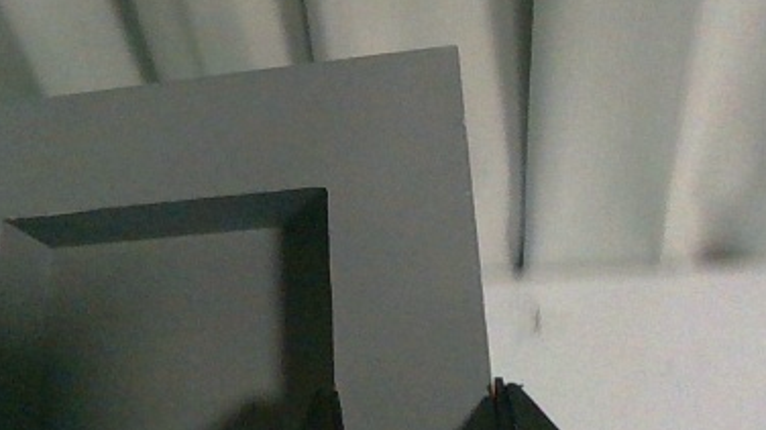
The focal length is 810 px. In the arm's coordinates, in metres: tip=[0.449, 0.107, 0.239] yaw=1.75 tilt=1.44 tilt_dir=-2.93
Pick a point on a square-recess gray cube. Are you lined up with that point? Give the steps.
Square-recess gray cube: at (157, 380)
Where the gripper would land if lowered vertically: (382, 407)
Offset right in the picture ~ -0.032 m
Offset up in the picture ~ 0.011 m
Picture right, in the arm's axes = (cos(yaw), sin(yaw)) = (cos(1.75), sin(1.75)) = (-0.178, 0.984)
Picture up, in the arm's axes = (-sin(yaw), cos(yaw)) = (-0.984, -0.178)
Move = offset right * picture right + offset up * picture up = -0.032 * (-0.178, 0.984) + 0.011 * (-0.984, -0.178) = (-0.005, -0.033) m
Goal = tip + move = (0.449, 0.107) + (-0.005, -0.033) = (0.444, 0.074) m
Distance to move = sqrt((-0.005)**2 + (-0.033)**2) = 0.033 m
Lined up (within 0.02 m)? 0.033 >= 0.02, so no
